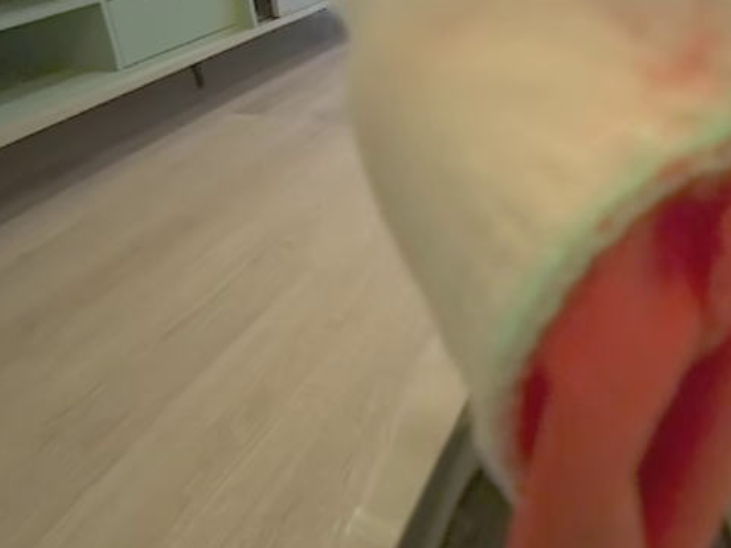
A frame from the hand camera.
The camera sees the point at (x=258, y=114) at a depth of 2.009 m.
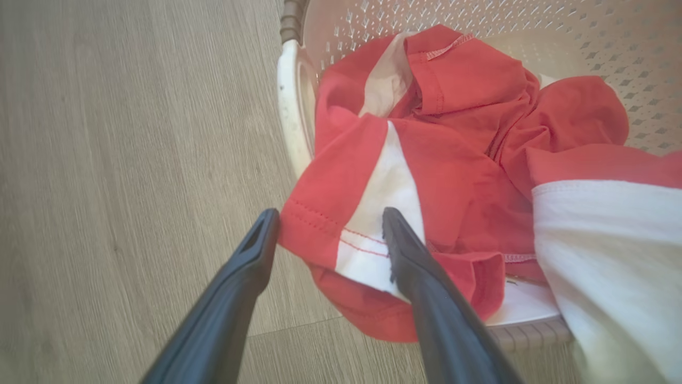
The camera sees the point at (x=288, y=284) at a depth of 0.303 m.
